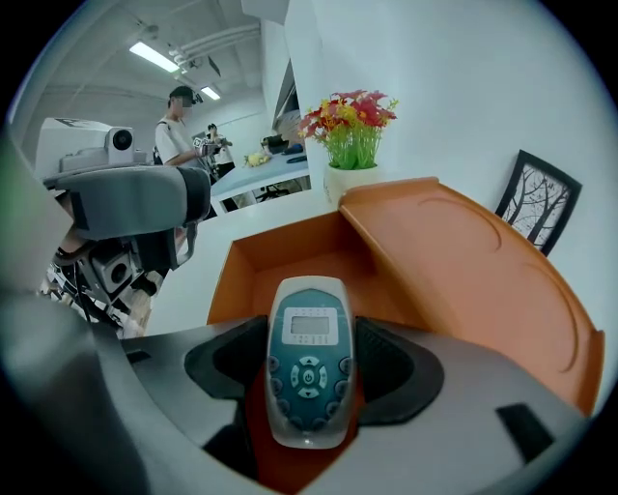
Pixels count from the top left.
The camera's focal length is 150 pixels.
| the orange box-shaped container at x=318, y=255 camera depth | 177 mm |
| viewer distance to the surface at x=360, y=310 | 125 mm |
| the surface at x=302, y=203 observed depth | 325 mm |
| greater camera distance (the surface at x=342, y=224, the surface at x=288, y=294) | The surface at x=342, y=224 |
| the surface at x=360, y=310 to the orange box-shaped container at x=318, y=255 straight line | 80 mm |
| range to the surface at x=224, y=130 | 2947 mm |
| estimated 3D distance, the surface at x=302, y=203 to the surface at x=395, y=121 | 357 mm |
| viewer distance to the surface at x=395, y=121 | 298 mm |
